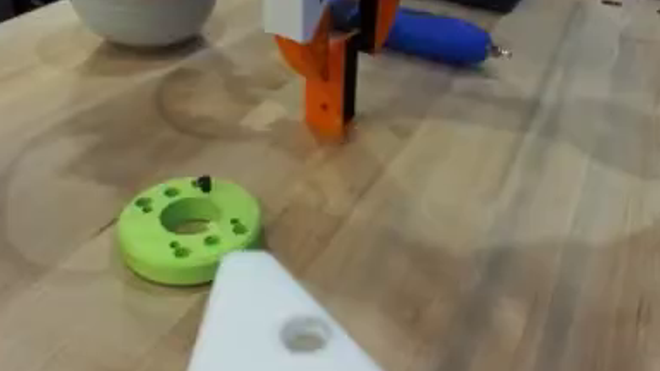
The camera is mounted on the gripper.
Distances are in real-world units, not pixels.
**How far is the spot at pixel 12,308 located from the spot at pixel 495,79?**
46.6 centimeters

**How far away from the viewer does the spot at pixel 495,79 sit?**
62.5 centimeters

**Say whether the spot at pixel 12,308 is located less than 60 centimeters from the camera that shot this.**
Yes

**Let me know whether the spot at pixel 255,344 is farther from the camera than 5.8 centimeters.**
Yes

